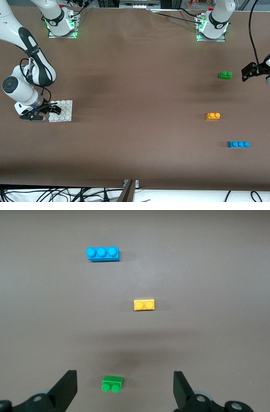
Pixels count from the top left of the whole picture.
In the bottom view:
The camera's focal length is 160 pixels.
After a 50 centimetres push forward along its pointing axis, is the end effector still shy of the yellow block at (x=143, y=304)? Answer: No
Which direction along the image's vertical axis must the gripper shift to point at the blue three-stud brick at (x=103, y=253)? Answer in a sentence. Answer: For pointing at the blue three-stud brick at (x=103, y=253), the required shift in the wrist image is up.
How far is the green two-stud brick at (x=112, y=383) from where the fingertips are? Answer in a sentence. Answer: The gap from the gripper tips to the green two-stud brick at (x=112, y=383) is around 40.3 centimetres.
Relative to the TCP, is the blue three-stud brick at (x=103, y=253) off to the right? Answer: No
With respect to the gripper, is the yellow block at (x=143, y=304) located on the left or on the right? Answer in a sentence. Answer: Measured against the claw, the yellow block at (x=143, y=304) lies right.
